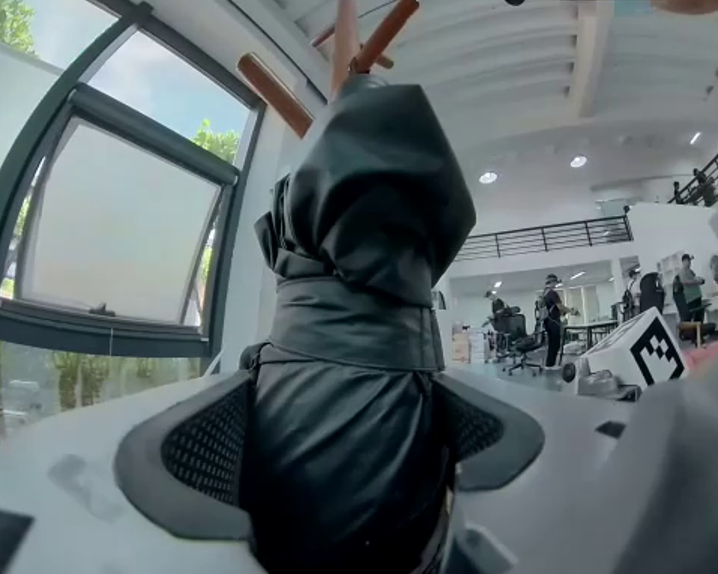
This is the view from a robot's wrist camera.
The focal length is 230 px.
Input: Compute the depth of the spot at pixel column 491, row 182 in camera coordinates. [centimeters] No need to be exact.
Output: 668 cm.
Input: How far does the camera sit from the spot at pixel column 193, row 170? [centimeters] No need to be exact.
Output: 82 cm.
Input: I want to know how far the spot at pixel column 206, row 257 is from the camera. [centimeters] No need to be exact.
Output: 99 cm.
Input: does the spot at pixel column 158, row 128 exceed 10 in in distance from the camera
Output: Yep.
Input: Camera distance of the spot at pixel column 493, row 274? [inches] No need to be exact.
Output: 277 in.
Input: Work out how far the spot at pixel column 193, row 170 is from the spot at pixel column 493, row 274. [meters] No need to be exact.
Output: 8.11 m.
